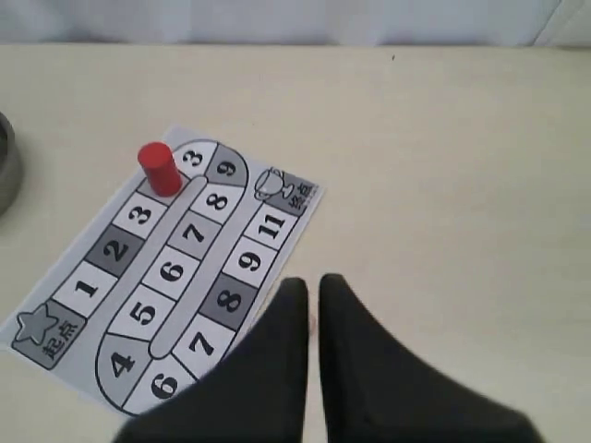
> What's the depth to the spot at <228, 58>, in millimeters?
About 630 mm.
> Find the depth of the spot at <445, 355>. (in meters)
About 0.424 m.
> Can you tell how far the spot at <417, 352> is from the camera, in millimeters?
About 425 mm.
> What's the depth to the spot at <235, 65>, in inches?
About 24.5 in.
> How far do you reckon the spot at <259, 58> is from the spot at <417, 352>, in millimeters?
About 428 mm.
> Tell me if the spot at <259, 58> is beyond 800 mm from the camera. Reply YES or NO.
NO.
